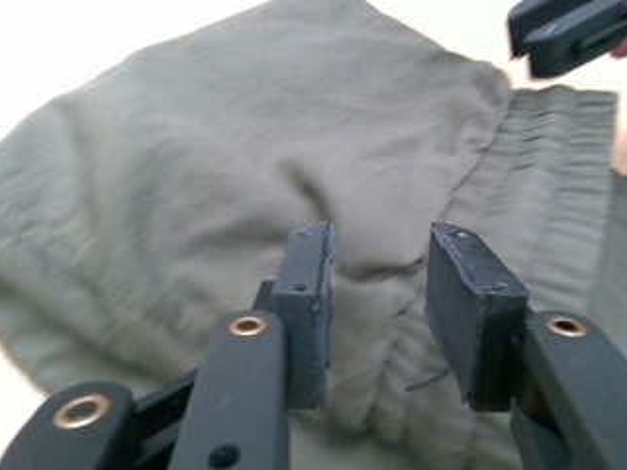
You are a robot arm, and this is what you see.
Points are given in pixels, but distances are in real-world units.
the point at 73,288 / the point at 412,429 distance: 5 in
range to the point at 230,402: 2 in
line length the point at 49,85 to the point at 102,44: 2 in
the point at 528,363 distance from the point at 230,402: 2 in
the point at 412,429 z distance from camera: 5 in
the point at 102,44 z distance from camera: 10 in
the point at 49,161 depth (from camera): 7 in
